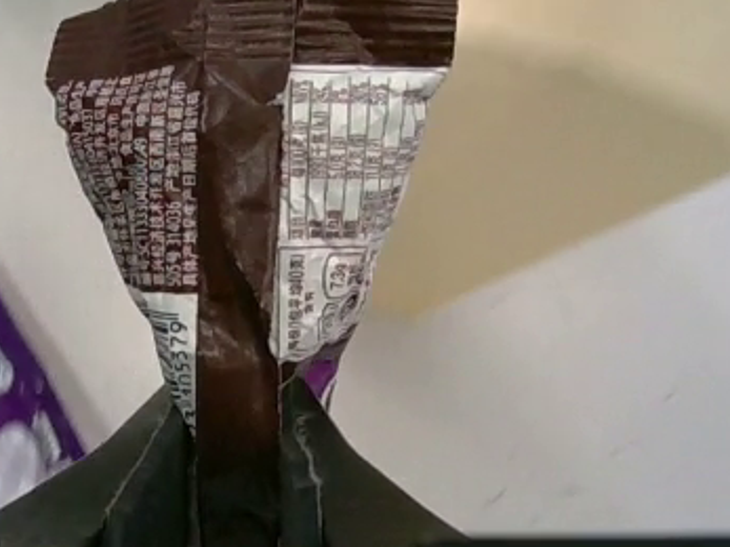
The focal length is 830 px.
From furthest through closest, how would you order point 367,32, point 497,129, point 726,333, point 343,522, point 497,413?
point 726,333
point 497,413
point 497,129
point 367,32
point 343,522

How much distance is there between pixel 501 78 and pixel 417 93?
0.274 feet

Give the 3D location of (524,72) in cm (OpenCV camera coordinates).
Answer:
(3.4, -4.4, 18.6)

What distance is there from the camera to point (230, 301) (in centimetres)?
11.3

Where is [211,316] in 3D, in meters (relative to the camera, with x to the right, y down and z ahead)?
(-0.021, 0.006, 0.113)

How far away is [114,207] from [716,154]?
147 mm

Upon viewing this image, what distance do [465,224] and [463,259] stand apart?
0.034 m

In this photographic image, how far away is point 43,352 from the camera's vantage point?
38.8cm

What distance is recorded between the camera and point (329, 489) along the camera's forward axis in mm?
91

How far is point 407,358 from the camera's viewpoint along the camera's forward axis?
0.437 meters

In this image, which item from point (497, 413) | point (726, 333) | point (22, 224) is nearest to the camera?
point (22, 224)

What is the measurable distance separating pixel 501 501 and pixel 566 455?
4.5 cm

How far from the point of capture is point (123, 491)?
87 millimetres

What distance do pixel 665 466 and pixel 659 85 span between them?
32.3cm

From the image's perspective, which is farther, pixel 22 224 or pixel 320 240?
pixel 22 224

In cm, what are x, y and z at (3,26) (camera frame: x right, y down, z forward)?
(-19.1, -13.1, 42.0)

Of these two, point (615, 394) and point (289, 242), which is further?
point (615, 394)

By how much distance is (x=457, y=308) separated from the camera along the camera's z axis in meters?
0.450

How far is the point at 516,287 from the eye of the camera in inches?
18.21

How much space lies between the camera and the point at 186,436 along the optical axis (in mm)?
115

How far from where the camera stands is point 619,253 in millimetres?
484

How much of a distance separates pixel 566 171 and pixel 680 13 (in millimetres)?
46

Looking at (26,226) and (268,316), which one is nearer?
(268,316)
